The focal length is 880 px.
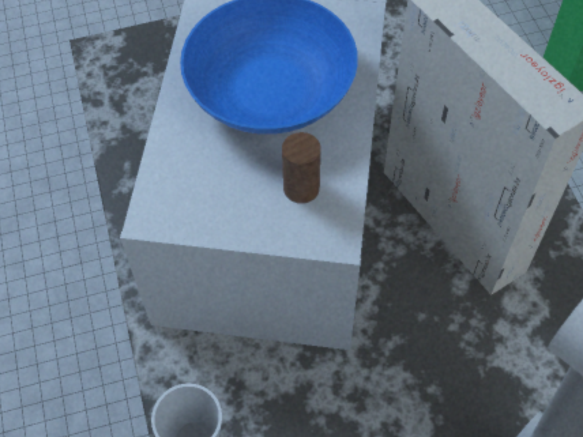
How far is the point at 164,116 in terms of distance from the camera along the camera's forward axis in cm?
89.8

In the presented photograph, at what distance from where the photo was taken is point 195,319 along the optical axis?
3.172 feet

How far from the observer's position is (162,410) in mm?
880

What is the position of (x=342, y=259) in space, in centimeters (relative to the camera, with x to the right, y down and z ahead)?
(4.7, 3.7, 81.1)

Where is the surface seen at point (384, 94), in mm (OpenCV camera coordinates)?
(124, -165, 1165)

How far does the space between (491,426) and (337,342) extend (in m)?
0.18

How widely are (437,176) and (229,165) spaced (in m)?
0.25

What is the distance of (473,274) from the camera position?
1.03 m

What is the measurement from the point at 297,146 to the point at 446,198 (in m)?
0.26

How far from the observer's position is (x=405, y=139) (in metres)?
1.00

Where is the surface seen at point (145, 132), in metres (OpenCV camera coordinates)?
(-0.191, -0.112, 1.137)

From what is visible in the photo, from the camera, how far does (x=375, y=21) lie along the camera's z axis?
96.1 centimetres

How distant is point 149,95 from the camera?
46.01 inches

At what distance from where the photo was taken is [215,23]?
2.996 feet

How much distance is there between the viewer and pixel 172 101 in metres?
0.91
